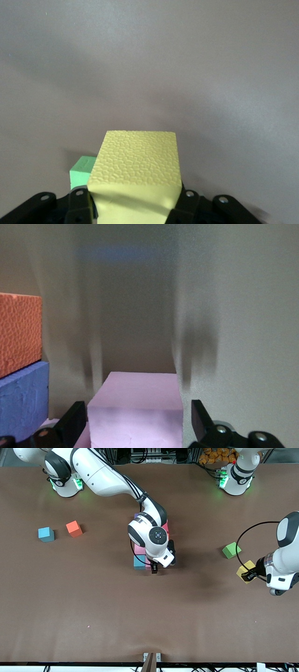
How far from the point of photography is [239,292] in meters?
0.153

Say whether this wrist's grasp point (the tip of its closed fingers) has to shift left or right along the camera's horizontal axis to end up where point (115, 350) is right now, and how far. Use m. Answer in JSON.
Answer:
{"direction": "left", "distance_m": 0.021}

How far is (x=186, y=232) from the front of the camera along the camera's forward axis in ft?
0.484

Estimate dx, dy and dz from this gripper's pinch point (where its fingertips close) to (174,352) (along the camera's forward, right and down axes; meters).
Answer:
(0.002, 0.033, -0.046)

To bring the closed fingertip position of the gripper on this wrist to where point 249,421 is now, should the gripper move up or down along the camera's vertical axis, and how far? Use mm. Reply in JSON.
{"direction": "down", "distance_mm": 23}

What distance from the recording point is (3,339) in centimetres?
12.6

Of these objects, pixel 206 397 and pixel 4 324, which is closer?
pixel 4 324

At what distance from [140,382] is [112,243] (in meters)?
0.119

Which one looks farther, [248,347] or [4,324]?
[248,347]

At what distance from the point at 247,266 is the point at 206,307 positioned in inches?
1.85

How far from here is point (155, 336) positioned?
0.164 metres

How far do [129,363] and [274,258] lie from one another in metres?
0.153

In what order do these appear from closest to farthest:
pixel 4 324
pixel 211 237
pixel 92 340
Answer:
1. pixel 4 324
2. pixel 211 237
3. pixel 92 340

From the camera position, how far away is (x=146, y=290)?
6.19 inches

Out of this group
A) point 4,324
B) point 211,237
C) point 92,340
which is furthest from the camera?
point 92,340

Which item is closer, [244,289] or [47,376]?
[244,289]

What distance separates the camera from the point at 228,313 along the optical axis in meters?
0.157

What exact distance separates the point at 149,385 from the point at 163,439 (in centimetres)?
4.0

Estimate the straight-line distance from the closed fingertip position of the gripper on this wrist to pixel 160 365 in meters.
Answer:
0.039

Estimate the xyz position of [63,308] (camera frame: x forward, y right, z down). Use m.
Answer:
(0.164, -0.080, -0.026)

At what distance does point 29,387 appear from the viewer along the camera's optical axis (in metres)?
0.149

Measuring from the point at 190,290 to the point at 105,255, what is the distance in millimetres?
79

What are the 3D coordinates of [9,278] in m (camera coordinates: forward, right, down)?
(0.162, -0.127, -0.052)

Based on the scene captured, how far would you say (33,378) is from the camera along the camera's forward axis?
15.2 cm

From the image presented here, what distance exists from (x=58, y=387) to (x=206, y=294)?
0.166m

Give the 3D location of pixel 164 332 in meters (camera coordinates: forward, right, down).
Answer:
(0.163, 0.013, -0.004)

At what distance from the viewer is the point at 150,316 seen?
0.161 meters
